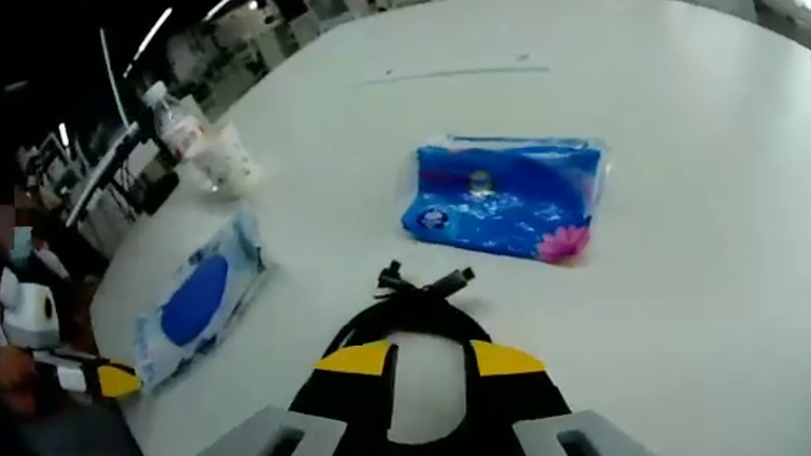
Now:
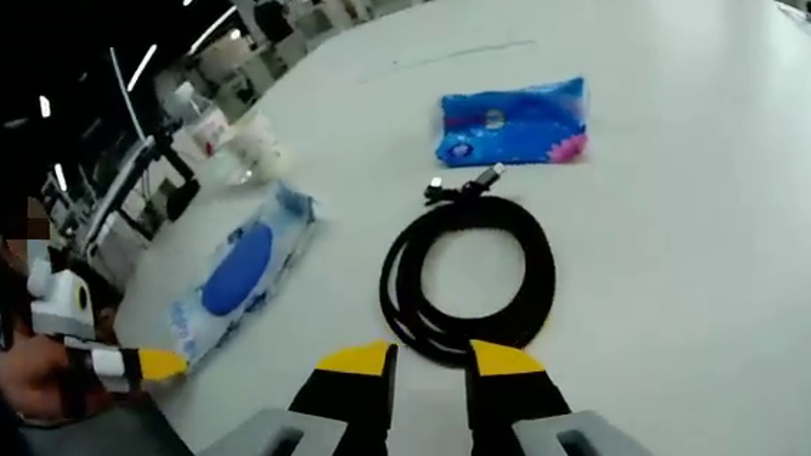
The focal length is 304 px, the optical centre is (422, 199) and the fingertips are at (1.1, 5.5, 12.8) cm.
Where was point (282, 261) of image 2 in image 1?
[231, 307]
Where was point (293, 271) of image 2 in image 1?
[242, 318]
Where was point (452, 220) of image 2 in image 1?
[405, 319]
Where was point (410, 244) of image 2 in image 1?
[356, 333]
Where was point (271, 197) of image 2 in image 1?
[230, 224]
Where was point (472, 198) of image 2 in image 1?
[430, 301]
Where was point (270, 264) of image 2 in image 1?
[223, 302]
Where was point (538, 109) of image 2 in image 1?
[535, 181]
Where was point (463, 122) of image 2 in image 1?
[441, 181]
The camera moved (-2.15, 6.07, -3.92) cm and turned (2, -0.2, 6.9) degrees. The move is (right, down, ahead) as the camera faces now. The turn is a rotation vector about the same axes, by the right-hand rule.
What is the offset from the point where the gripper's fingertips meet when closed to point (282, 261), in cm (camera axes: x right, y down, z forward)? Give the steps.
Same point in image 1: (231, 307)
Lens distortion: too large to triangulate
Estimated depth ≈ 23.1 cm
Right of the camera ≈ -11.7 cm
Down from the camera ≈ 5.2 cm
From the fingertips = (right, down, depth) - fingertips = (-11.7, 5.2, 23.1) - (1.1, 5.5, 12.8) = (-12.8, -0.3, 10.3) cm
Would closing now pinch that exact spot? no
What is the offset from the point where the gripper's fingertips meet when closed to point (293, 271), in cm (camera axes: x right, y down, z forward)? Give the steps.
Same point in image 1: (242, 318)
Lens distortion: too large to triangulate
Estimated depth ≈ 23.4 cm
Right of the camera ≈ -10.9 cm
Down from the camera ≈ 6.1 cm
From the fingertips = (right, down, depth) - fingertips = (-10.9, 6.1, 23.4) - (1.1, 5.5, 12.8) = (-12.0, 0.6, 10.6) cm
Would closing now pinch that exact spot? no
